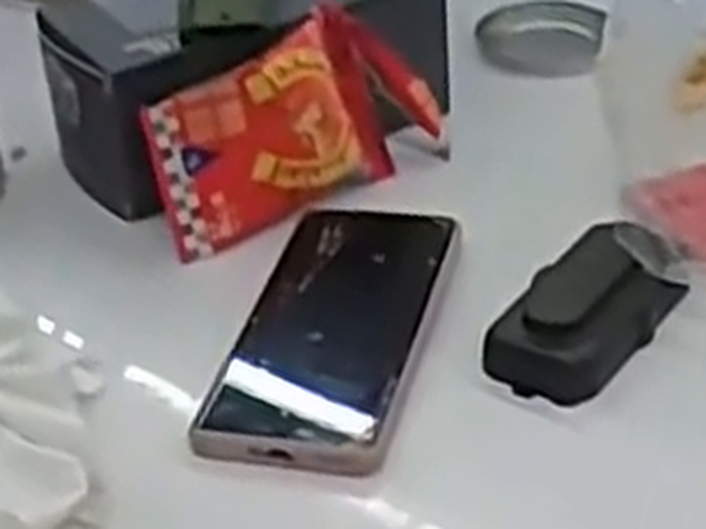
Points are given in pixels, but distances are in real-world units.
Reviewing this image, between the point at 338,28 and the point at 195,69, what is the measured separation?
74 mm

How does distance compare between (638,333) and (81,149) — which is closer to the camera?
(638,333)

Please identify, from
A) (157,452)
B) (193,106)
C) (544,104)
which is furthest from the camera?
(544,104)

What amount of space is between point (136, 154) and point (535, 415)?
231mm

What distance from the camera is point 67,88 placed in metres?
0.734

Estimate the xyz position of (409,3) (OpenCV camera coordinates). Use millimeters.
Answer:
(28, -128, 754)

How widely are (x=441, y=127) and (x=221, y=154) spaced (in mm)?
128

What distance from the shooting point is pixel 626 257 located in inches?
24.72

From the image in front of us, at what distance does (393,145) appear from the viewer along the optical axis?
76.7 cm

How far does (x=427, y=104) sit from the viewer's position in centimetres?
75.2

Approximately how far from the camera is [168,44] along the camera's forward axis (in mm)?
710

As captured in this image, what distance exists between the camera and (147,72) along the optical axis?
0.690 meters

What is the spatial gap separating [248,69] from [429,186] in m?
0.107

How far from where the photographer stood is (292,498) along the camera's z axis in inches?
21.84

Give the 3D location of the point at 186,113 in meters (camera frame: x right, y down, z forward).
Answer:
(-0.074, -0.067, 0.681)

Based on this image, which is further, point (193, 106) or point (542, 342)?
point (193, 106)

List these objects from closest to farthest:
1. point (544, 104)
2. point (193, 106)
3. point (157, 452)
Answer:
point (157, 452), point (193, 106), point (544, 104)

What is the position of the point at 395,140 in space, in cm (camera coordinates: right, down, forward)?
(2.1, -6.2, 76.9)

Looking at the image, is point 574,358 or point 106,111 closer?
point 574,358

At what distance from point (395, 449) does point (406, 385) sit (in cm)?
3.5

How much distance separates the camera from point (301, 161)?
0.704 m

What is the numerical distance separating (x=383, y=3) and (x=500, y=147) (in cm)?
9.2

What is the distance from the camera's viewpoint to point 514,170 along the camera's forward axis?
74.3 cm
